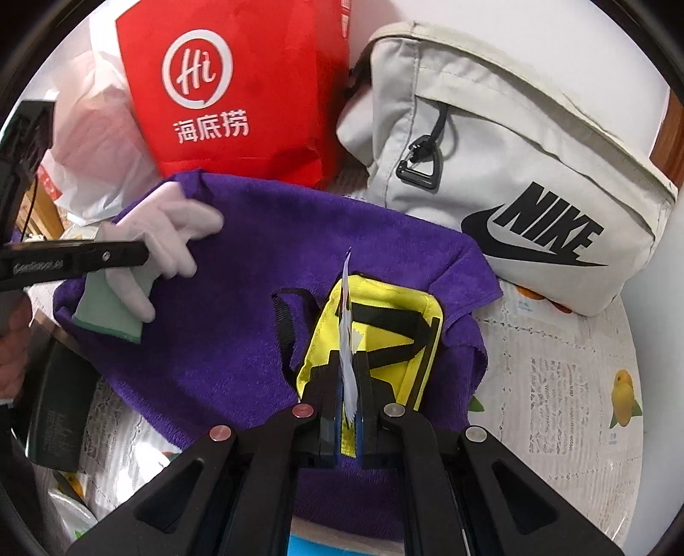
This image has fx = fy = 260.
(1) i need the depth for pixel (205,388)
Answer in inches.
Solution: 5.9 in
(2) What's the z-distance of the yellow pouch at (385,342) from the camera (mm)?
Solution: 147 mm
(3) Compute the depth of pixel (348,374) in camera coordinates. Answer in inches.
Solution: 3.9 in
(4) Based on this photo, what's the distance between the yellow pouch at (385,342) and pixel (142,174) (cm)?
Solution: 36.4 cm
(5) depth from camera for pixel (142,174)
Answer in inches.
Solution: 9.7 in
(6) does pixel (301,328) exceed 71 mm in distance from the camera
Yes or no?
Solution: yes
